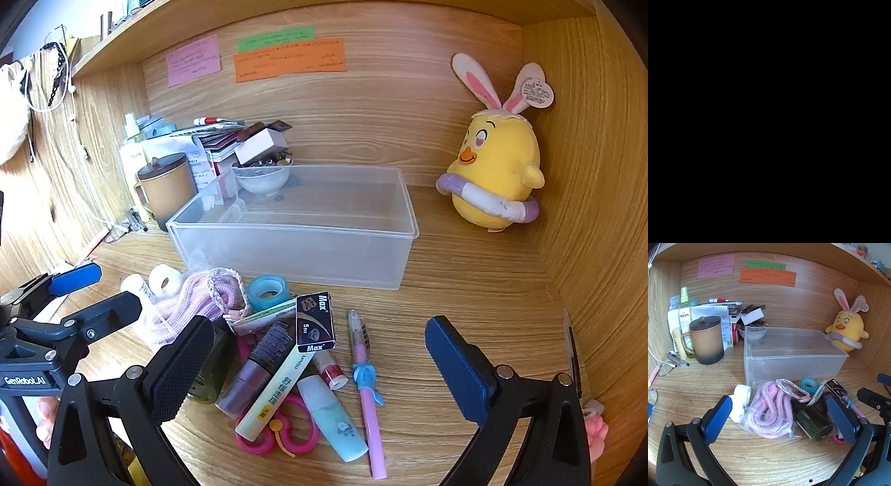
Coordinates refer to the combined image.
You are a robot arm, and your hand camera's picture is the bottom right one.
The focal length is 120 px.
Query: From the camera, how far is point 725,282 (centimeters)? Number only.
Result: 32.0
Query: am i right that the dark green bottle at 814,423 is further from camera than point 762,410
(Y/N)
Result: N
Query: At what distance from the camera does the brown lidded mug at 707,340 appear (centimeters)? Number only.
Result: 24.5
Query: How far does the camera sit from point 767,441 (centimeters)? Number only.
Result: 15.5
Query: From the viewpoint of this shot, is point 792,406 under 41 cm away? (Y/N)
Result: Y
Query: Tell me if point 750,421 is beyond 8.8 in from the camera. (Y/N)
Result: N
